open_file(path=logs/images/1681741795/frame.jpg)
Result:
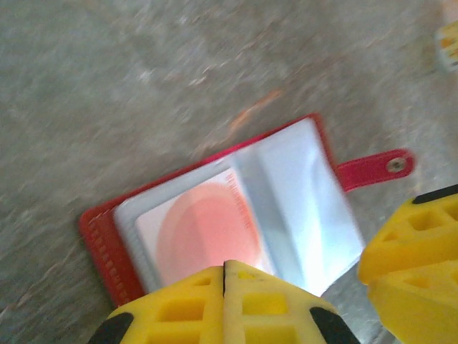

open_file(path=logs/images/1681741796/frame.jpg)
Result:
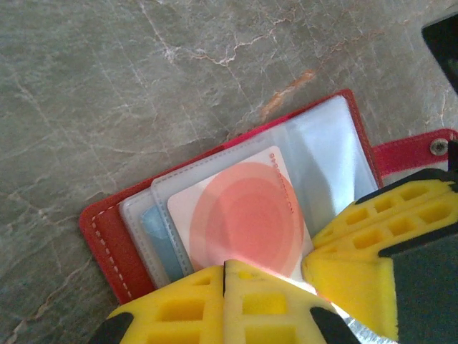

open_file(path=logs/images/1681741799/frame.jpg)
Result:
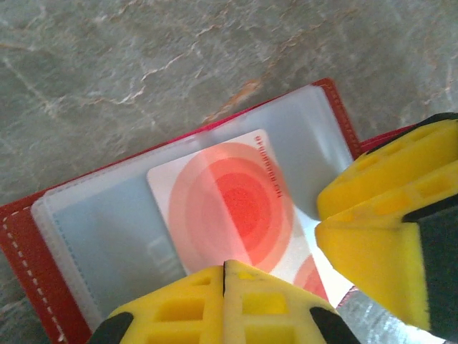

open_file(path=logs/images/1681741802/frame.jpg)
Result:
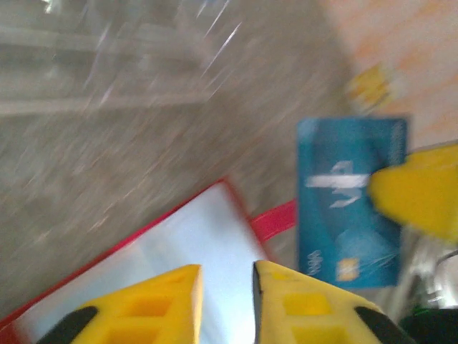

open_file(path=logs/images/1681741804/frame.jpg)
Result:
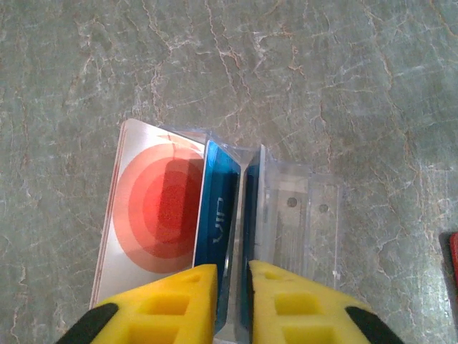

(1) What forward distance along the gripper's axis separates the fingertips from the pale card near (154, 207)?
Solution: About 2.3 cm along the axis.
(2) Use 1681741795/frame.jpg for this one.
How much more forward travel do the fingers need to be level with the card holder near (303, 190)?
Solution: Estimated 7.8 cm.
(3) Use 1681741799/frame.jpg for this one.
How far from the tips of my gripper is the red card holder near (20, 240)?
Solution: Roughly 6.3 cm.
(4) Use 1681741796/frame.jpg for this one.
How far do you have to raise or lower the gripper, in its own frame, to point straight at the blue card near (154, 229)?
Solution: The blue card near (154, 229) is 1.7 cm up.
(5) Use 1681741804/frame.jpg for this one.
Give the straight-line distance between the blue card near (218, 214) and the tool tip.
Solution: Roughly 3.7 cm.
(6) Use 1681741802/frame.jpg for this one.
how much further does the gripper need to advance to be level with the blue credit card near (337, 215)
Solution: Close to 4.5 cm.
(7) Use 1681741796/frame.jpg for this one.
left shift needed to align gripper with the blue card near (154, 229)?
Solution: Yes.
